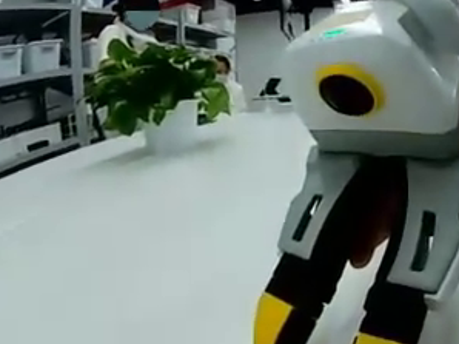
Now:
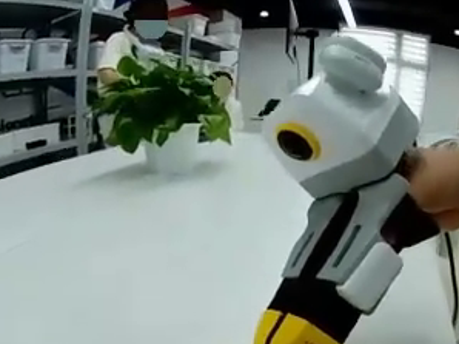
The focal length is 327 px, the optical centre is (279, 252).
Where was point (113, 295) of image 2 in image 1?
[106, 268]
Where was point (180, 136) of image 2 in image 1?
[178, 114]
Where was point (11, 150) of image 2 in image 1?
[13, 154]
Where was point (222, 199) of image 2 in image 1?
[224, 170]
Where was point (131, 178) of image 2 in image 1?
[131, 161]
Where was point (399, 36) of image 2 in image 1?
hidden
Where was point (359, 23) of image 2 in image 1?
out of view
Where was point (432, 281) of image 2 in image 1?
hidden
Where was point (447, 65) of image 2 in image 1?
hidden
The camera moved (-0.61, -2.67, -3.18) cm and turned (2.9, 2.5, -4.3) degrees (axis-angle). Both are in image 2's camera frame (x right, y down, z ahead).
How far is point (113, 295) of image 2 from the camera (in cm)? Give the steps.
In image 1: (106, 268)
Lens distortion: too large to triangulate
Depth ≈ 29.2 cm
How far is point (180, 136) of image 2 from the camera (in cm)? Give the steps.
In image 1: (178, 114)
Lens distortion: too large to triangulate
Depth ≈ 73.1 cm
